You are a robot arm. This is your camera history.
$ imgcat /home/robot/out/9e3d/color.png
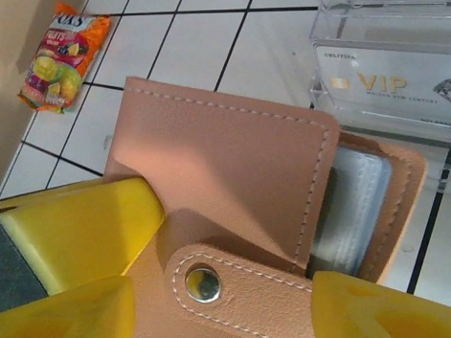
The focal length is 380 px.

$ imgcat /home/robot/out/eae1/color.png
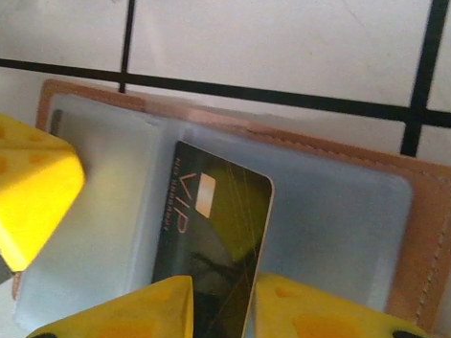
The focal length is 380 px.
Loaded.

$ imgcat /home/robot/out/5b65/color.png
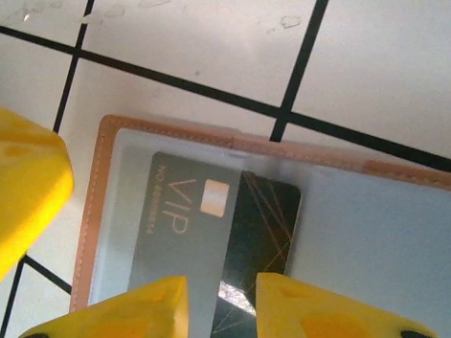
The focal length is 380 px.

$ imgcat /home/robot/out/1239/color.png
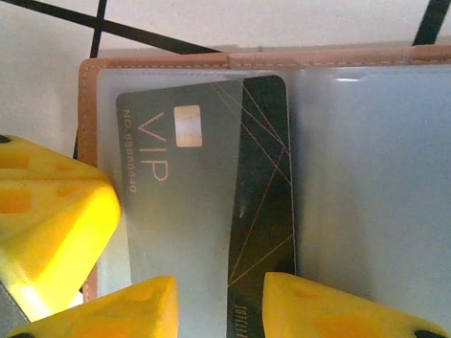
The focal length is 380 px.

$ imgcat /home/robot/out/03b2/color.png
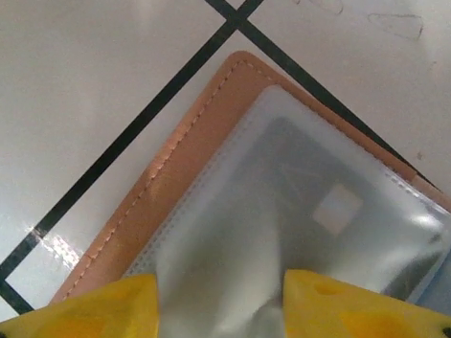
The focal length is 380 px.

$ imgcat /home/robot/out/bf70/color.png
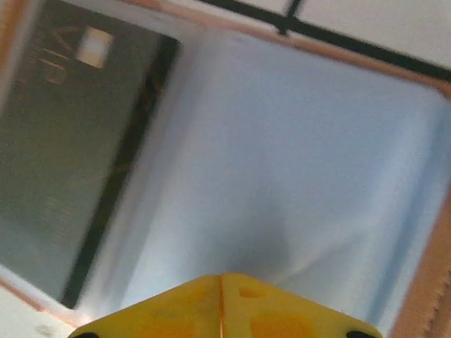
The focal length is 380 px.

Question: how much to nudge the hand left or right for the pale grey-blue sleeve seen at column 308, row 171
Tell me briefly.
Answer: Maybe 2.2cm to the right.

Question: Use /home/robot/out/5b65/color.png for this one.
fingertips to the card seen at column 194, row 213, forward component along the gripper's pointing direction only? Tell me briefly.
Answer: 3.9cm forward.

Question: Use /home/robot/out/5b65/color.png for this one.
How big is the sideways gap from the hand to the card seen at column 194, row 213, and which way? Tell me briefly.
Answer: 0.8cm to the left, more or less.

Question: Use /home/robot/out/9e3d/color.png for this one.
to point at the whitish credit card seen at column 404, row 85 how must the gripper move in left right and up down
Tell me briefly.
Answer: It needs 10.2cm to the right and 1.5cm up.

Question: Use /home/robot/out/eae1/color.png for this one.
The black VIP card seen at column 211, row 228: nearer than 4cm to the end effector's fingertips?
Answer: Yes.

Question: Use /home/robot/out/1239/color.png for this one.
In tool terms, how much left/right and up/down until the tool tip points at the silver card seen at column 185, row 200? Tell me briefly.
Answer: Translate 1.0cm to the left and 1.4cm up.

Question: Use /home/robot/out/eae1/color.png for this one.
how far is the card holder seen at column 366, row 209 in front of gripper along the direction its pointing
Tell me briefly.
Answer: Close to 1.0cm.

